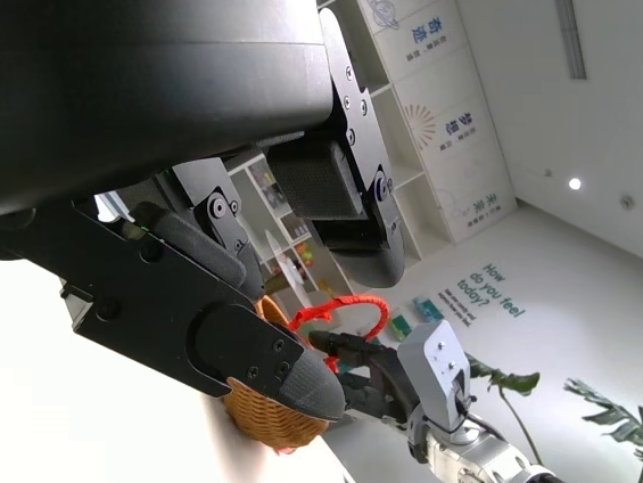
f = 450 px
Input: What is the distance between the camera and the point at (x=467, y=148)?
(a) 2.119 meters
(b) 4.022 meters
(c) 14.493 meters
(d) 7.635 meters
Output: (b) 4.022 meters
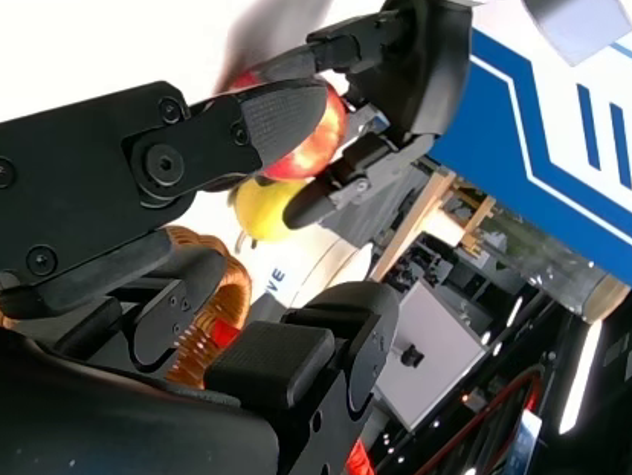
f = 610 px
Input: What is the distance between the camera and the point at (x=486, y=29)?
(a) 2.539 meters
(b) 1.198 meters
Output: (b) 1.198 meters
